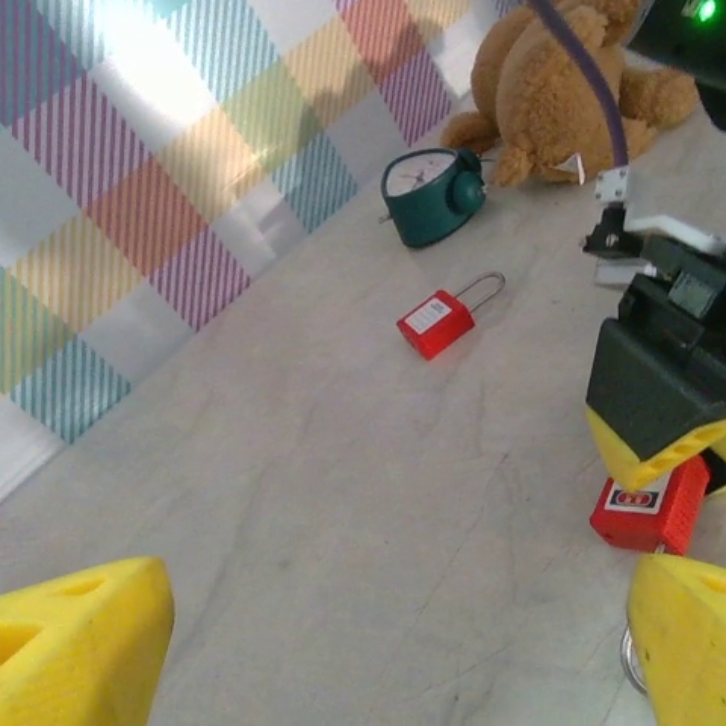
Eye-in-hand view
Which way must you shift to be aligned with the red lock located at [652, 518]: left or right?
Right.
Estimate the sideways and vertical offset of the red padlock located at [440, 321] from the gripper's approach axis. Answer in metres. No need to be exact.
Right 0.03 m, down 0.09 m.
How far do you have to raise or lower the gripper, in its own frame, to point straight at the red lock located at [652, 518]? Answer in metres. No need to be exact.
Down 0.10 m.
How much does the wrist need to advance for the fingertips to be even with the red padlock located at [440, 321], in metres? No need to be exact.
~0.33 m.
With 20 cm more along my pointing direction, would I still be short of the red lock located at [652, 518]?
No.
